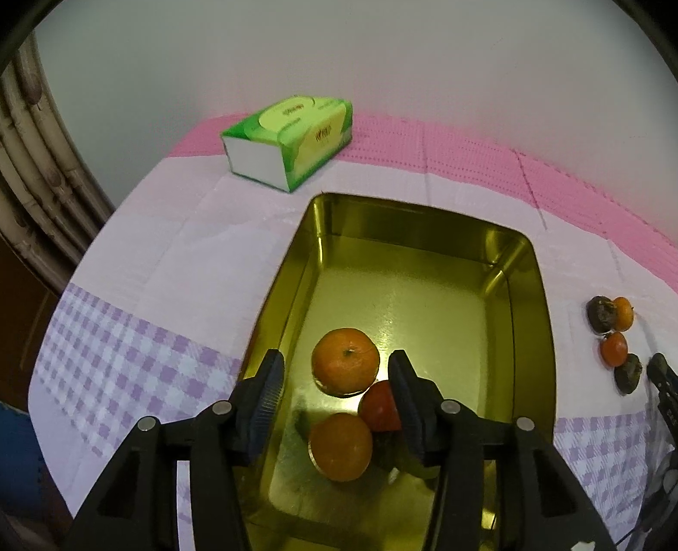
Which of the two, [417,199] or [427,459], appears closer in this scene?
[427,459]

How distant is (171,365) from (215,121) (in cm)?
45.4

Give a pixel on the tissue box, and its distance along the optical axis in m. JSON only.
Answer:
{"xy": [290, 137], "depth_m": 0.227}

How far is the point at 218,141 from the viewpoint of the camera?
0.354m

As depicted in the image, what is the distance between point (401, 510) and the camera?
113mm

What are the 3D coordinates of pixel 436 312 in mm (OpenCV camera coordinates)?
(73, 27, 188)

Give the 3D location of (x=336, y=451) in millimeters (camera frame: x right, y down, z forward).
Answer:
(-1, 89, 114)

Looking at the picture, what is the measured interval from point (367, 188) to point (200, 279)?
0.614 ft

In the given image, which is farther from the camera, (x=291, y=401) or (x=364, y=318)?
(x=364, y=318)

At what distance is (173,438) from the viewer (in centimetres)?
6.0

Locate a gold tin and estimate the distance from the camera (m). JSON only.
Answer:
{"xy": [547, 340], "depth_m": 0.126}

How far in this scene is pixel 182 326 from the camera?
0.184 meters

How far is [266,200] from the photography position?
0.861 feet

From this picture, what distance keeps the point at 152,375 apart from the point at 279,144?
228 mm

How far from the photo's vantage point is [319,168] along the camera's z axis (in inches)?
11.41

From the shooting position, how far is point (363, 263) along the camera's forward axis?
0.699 ft

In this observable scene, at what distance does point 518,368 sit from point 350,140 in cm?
32.1

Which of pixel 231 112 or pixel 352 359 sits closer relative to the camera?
pixel 352 359

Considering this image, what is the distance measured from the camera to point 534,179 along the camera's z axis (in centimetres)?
29.3

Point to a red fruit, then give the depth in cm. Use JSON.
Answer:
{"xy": [377, 410], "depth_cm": 13.1}
